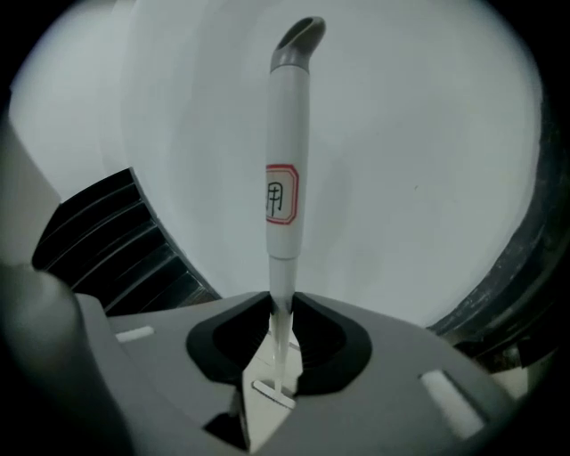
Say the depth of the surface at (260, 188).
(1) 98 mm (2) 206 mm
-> (2) 206 mm
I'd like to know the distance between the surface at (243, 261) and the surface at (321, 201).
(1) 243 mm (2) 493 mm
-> (1) 243 mm
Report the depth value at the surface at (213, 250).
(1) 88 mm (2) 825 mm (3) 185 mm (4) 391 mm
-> (4) 391 mm
